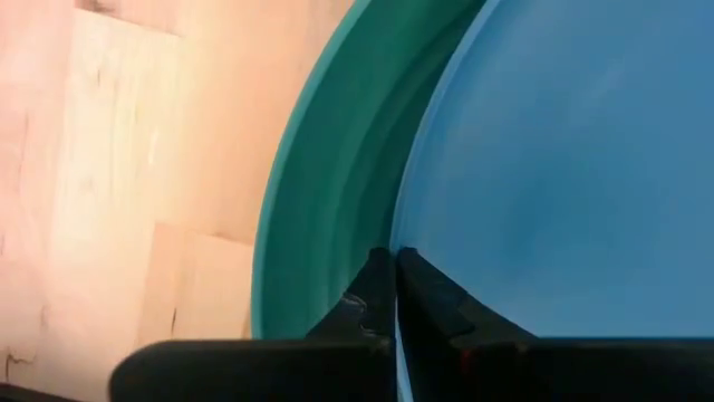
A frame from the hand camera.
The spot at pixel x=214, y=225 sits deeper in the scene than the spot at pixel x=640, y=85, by 0.034 m.
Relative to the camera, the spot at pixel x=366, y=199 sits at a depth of 0.118 m.
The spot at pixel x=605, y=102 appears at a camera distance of 0.114 m.
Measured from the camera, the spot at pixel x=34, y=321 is 0.159 m away.
